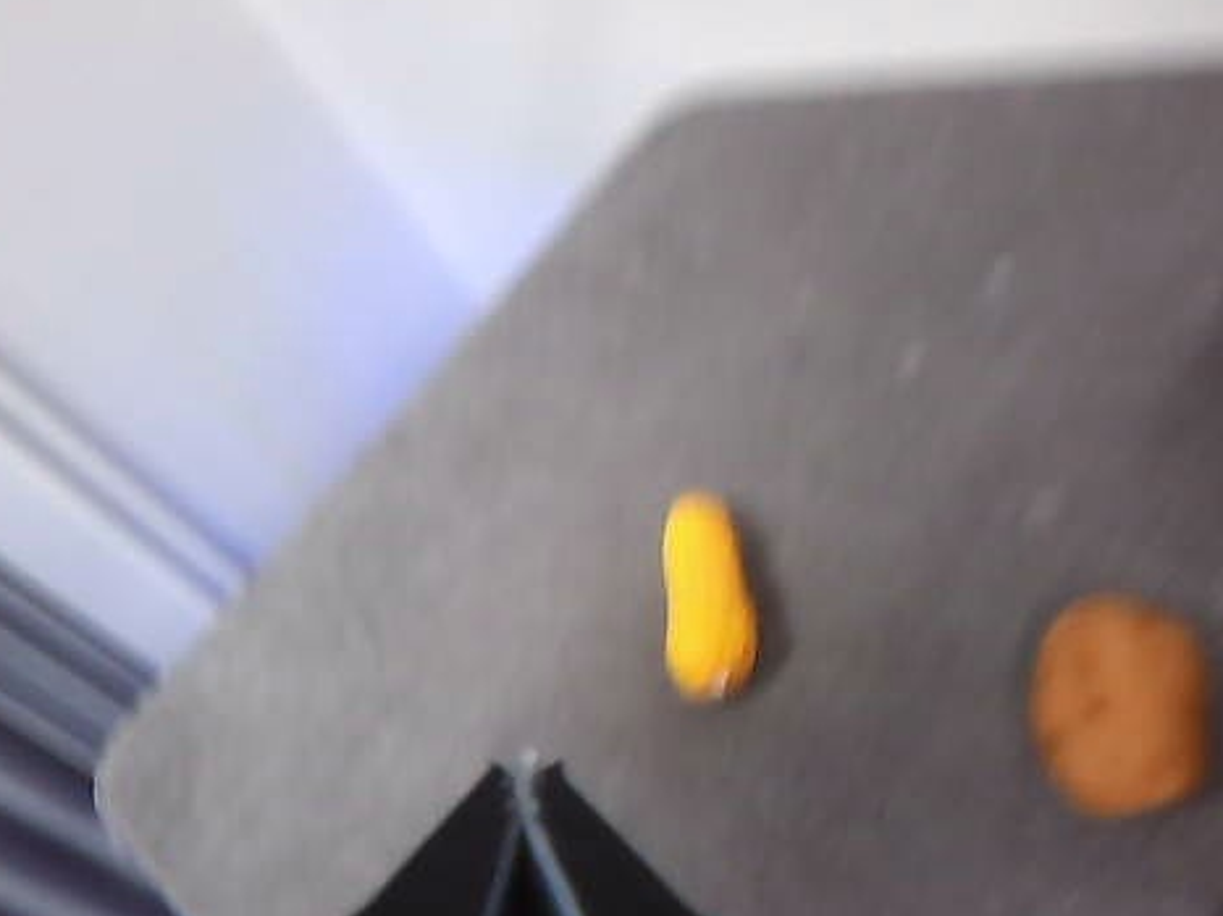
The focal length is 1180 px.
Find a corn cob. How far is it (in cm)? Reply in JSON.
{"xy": [709, 599], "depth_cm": 60.0}
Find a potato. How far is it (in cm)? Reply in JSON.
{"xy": [1119, 704], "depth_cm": 43.7}
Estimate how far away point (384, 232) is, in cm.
153.2
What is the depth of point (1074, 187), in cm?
68.9
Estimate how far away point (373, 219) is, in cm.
152.0
